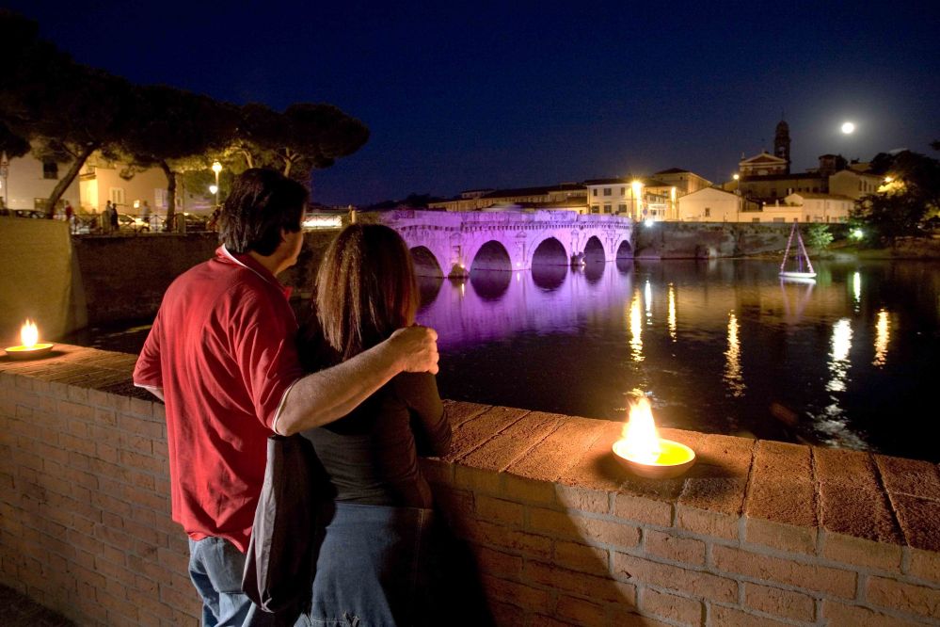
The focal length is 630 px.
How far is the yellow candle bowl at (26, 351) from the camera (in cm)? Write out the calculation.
Opposite edges: (4, 354), (53, 349)
True size ~ 31.9 cm
Size in the image = sqrt((53 - 4)**2 + (354 - 349)**2) = 49 px
Distance from the camera = focal length * true size / size in the image = 630 * 31.9 / 49 = 410.1 cm
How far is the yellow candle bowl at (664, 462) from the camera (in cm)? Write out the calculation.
Opposite edges: (614, 457), (696, 455)
True size ~ 27.5 cm
Size in the image = sqrt((696 - 614)**2 + (457 - 455)**2) = 82 px
Distance from the camera = focal length * true size / size in the image = 630 * 27.5 / 82 = 211.3 cm
